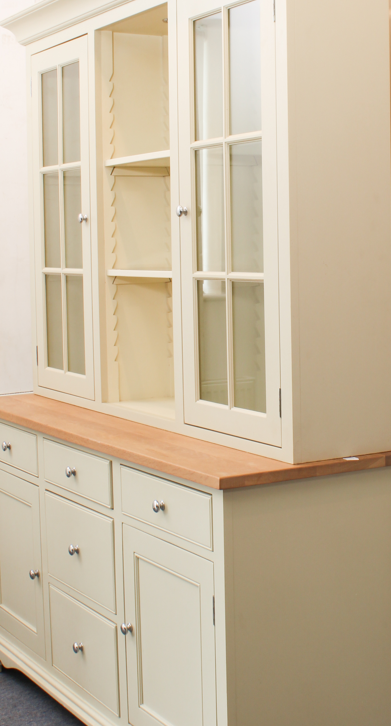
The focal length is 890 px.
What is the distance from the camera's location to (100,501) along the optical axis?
7.93 ft

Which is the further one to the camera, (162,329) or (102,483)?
(162,329)

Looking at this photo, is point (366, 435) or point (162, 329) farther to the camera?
point (162, 329)

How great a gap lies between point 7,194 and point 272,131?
2.01 m

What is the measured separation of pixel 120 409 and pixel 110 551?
0.47m

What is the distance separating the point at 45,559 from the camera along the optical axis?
2747 millimetres

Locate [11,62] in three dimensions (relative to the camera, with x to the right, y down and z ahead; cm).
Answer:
(-75, -122, 366)

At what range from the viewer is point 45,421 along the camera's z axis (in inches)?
104

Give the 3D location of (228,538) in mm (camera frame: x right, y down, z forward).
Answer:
(71, 378, 1896)

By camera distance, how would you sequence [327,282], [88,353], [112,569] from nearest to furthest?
1. [327,282]
2. [112,569]
3. [88,353]

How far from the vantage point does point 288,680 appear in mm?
1973

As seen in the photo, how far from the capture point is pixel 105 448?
2.31m

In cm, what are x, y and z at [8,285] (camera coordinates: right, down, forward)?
(-78, -32, 372)

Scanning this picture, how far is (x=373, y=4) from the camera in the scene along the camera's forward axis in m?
2.00

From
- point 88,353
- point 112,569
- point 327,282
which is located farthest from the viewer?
point 88,353

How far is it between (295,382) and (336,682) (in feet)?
2.35

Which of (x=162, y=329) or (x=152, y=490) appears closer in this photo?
(x=152, y=490)

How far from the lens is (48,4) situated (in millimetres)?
2781

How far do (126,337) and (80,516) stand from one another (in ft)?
1.93

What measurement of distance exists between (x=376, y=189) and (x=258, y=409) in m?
0.57

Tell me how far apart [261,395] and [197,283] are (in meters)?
0.36

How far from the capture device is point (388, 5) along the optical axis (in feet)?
7.02

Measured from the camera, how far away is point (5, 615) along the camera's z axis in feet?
9.92
